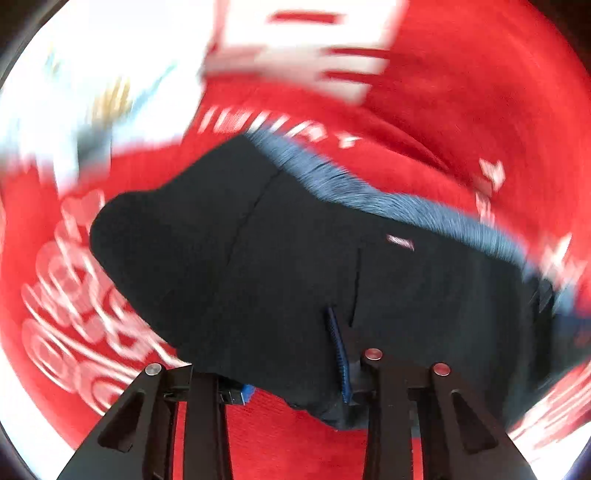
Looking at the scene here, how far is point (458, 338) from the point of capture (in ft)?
0.478

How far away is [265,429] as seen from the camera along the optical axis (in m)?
0.119

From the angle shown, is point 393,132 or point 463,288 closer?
point 463,288

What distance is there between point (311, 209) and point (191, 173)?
10.0cm

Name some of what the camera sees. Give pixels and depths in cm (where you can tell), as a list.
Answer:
- red cloth (461,92)
- blue-grey waistband (369,192): 18.6 cm
- small pale tag (400,242): 16.7 cm
- black pants (295,258): 14.6 cm

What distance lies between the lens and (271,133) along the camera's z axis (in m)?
0.204

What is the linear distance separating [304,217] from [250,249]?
0.048 metres

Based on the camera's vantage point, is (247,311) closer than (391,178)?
Yes

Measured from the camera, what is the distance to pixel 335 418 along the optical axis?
0.285 feet

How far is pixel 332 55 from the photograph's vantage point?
0.205m

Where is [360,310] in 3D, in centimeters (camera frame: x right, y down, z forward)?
(4.4, 3.9, 13.8)

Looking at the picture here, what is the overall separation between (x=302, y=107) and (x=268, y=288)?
0.213 m

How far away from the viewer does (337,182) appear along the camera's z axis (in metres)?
0.186

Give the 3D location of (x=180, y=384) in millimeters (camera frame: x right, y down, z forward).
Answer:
(-42, 50, 66)

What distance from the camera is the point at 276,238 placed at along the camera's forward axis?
0.152 meters

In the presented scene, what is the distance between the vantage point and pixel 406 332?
0.140 meters

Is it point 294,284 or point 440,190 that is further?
point 440,190

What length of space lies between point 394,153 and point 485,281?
6.72 inches
